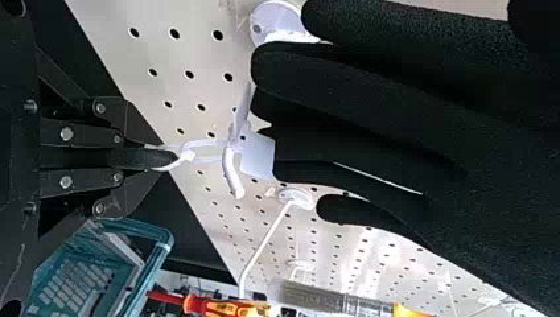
### Estimate how far from the lens the spot at (288, 178) is. (in inches)
5.0 inches

### Let me know the depth of the spot at (344, 135). (in inches)
4.0 inches

### Is it the case that the spot at (256, 227) is closer to the camera than the spot at (481, 168)?
nope

### Compute the depth difference, the spot at (107, 235) minus the spot at (542, 140). (in inches)
12.5 inches

### what is distance of the spot at (237, 234) to the camera
(in inches)
15.3 inches

